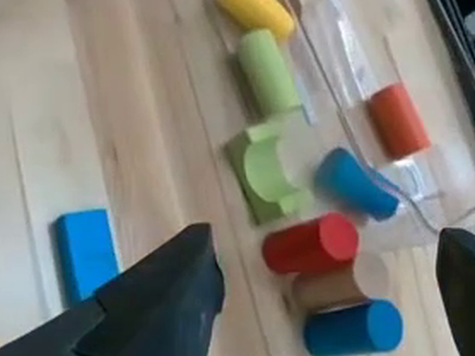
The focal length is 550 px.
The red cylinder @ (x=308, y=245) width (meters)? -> 0.035 m
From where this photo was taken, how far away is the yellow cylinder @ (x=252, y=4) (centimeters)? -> 39.8 cm
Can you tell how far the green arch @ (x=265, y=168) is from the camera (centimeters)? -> 37.2 cm
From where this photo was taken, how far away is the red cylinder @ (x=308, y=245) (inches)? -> 13.1 in
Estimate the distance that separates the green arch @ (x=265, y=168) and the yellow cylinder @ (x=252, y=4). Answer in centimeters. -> 12.1 cm
